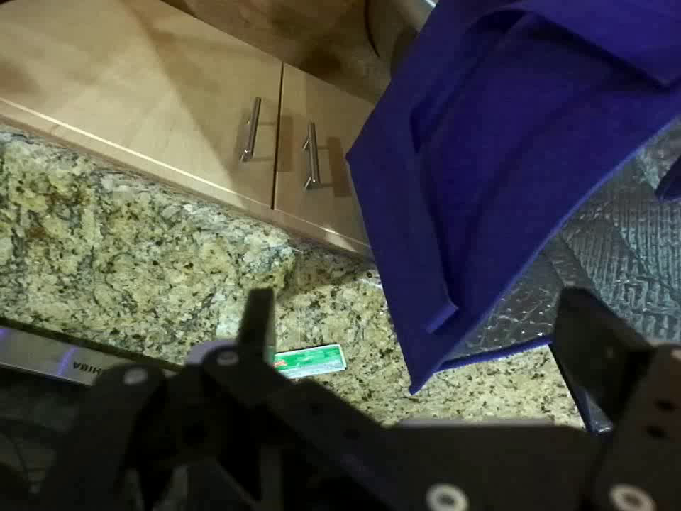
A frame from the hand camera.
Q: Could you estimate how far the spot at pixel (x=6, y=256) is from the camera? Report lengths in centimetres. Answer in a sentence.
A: The camera is separated from the spot at pixel (x=6, y=256) by 48.2 cm.
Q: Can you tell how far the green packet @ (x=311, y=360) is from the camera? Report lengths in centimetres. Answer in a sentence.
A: Seen from the camera, the green packet @ (x=311, y=360) lies at a depth of 58.1 cm.
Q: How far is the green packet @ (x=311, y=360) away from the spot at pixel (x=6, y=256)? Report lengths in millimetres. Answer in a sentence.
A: The distance separating the green packet @ (x=311, y=360) and the spot at pixel (x=6, y=256) is roughly 323 mm.
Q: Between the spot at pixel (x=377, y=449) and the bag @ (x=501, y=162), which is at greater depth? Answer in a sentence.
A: Of the spot at pixel (x=377, y=449) and the bag @ (x=501, y=162), the camera is farther from the bag @ (x=501, y=162).
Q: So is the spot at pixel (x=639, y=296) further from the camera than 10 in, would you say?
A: Yes.
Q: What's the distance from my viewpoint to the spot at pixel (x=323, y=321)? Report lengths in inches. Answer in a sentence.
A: The spot at pixel (x=323, y=321) sits 21.7 in from the camera.
